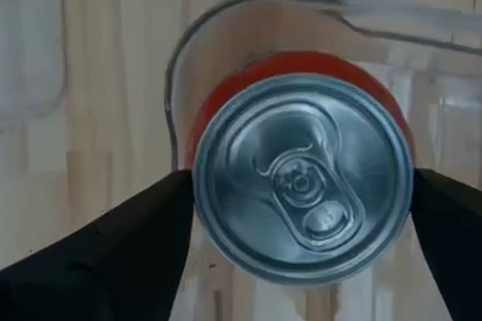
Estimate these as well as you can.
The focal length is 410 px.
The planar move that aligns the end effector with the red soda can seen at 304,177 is 1 mm to the right and 6 mm up.
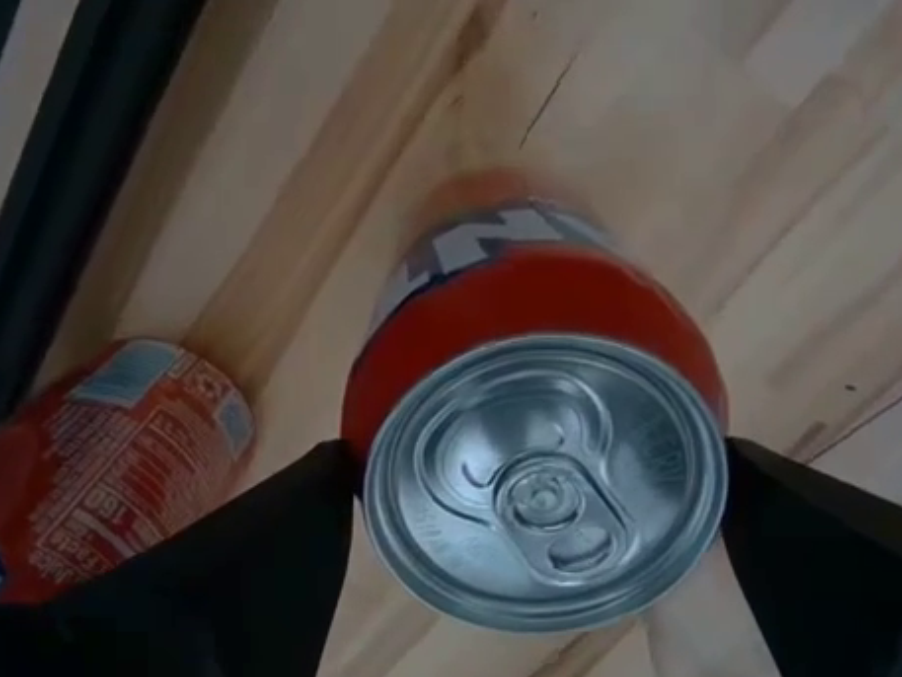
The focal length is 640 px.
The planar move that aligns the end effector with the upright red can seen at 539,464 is 1 mm to the right and 7 mm up.
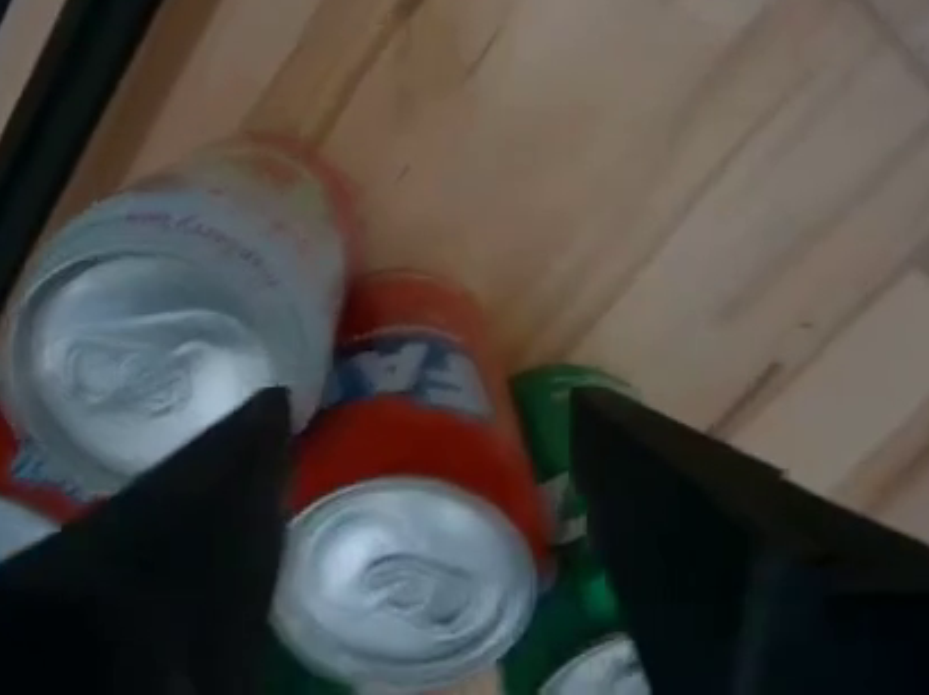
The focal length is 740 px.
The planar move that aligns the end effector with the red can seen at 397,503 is 2 mm to the left and 32 mm down.
